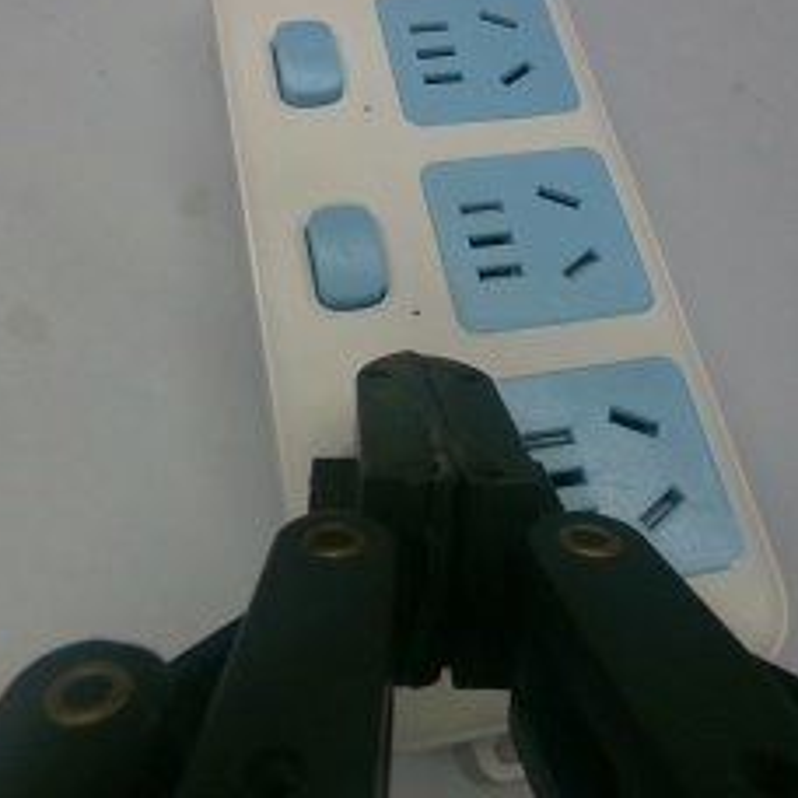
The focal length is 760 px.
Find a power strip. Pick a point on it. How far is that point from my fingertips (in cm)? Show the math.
Where the fingertips would meet: at (408, 436), depth ≈ 11.2 cm
Power strip: at (449, 236), depth ≈ 12.8 cm
Ahead = object depth − fingertip depth = 12.8 − 11.2 = 1.6 cm
Right of the fingertips ≈ 0.8 cm
Down from the fingertips ≈ -3.2 cm
Total distance = √(ahead² + right² + down²) = √(1.6² + 0.8² + (-3.2)²) = 3.7 cm
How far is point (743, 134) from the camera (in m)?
0.18
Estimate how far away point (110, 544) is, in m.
0.13
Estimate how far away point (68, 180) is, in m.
0.16
